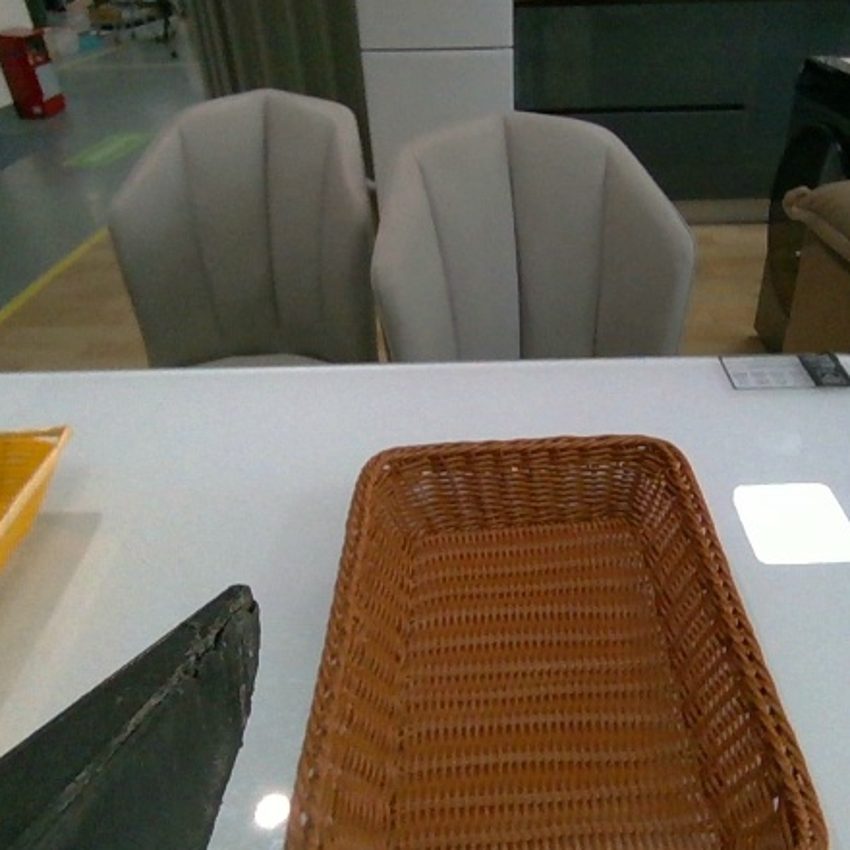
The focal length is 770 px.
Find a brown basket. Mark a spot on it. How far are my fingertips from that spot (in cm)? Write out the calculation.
Where the fingertips would meet: at (574, 610), depth ≈ 10.0 cm
Brown basket: at (545, 708), depth ≈ 46.6 cm
Ahead = object depth − fingertip depth = 46.6 − 10.0 = 36.6 cm
Right of the fingertips ≈ 1.2 cm
Down from the fingertips ≈ 14.2 cm
Total distance = √(ahead² + right² + down²) = √(36.6² + 1.2² + 14.2²) = 39.3 cm
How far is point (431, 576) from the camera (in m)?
0.560
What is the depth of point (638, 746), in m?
0.443
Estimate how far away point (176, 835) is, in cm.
8.0
